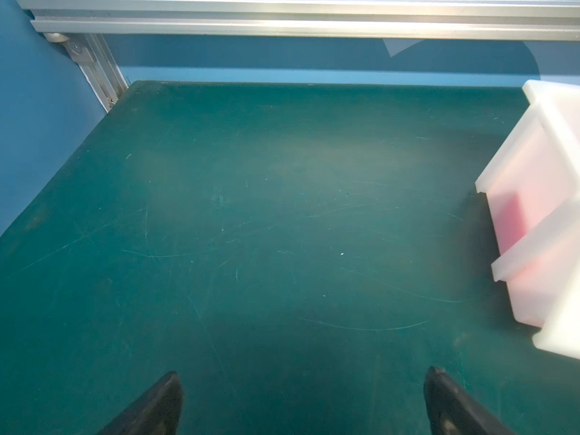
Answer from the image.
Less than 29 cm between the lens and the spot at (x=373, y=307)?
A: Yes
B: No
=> A
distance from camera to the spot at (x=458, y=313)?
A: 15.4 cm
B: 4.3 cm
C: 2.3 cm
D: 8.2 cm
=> A
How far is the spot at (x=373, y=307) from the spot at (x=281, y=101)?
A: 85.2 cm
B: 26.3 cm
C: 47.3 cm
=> B
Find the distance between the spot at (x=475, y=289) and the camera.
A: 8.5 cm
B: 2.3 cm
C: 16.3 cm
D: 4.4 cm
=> C
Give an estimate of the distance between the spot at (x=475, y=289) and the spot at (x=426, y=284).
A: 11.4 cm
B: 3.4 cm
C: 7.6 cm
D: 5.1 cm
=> B
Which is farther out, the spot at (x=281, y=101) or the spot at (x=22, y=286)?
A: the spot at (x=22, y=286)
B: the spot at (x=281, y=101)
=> B
